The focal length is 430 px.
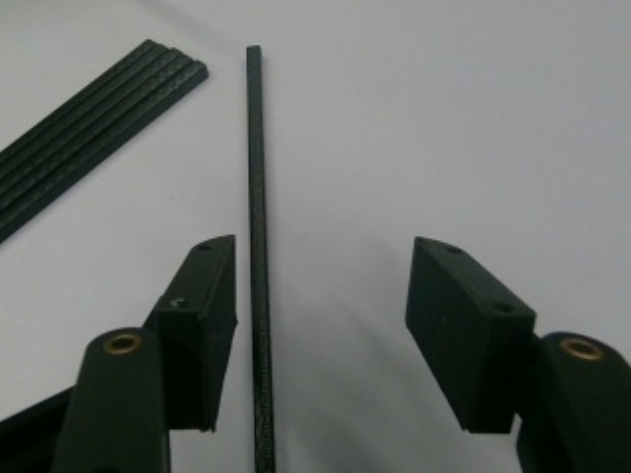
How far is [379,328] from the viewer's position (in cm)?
12.6

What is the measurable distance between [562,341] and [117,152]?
148 millimetres

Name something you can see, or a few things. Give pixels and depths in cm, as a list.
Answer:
- rod (257, 148): 15.3 cm

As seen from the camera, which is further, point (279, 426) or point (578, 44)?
point (578, 44)

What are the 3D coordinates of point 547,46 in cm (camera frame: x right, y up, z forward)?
(9.7, 8.1, 18.8)

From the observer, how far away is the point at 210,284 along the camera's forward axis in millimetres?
75

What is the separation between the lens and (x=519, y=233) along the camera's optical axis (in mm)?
143

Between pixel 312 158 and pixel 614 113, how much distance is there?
0.380 feet

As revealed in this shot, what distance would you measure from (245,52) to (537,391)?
165mm

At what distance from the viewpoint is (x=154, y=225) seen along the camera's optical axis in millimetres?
139

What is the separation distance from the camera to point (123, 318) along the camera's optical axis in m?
0.123

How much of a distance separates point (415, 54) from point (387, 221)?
0.085 m

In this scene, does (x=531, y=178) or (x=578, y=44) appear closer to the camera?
(x=531, y=178)

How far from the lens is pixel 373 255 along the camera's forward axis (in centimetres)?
13.7

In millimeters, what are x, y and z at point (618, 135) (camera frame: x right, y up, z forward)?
(110, 37, 165)

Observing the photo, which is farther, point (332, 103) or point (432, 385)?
point (332, 103)

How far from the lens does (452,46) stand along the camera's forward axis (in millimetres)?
187

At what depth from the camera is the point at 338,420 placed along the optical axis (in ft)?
0.371
